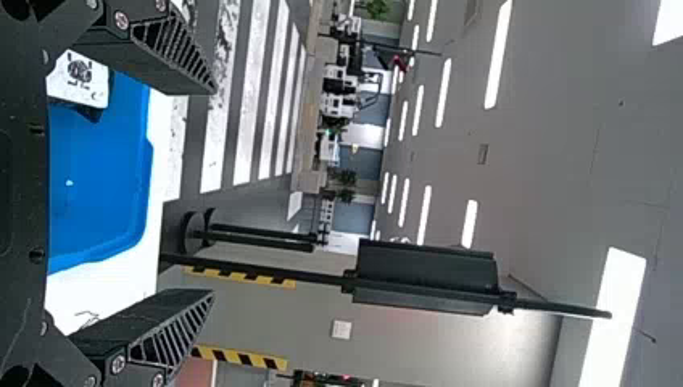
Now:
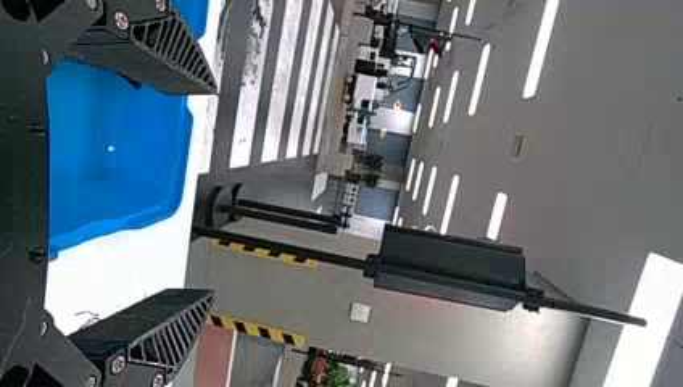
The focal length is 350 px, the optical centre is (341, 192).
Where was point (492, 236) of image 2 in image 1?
[466, 243]
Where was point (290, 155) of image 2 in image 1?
[263, 176]
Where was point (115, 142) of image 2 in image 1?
[72, 177]
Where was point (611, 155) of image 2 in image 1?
[568, 158]
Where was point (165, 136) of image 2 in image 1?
[125, 167]
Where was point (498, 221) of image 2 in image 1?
[471, 229]
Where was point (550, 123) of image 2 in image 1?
[511, 131]
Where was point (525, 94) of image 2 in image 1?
[487, 104]
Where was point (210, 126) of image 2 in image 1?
[177, 152]
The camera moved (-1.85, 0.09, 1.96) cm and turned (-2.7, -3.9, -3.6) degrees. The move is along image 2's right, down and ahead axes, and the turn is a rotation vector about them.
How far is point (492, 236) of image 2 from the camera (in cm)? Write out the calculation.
In image 1: (466, 243)
Lens distortion: small
Without the rotation = (466, 243) rotated by (2.7, 3.9, 3.6) degrees = (490, 236)
Disparity in x = 490 − 492 = -2 px, too small to triangulate
Depth by eye ≈ 432.5 cm
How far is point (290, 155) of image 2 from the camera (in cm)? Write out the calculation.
In image 1: (263, 176)
Lens distortion: small
Without the rotation = (263, 176) rotated by (2.7, 3.9, 3.6) degrees = (289, 156)
Disparity in x = 289 − 290 = -1 px, too small to triangulate
Depth by eye ≈ 450.2 cm
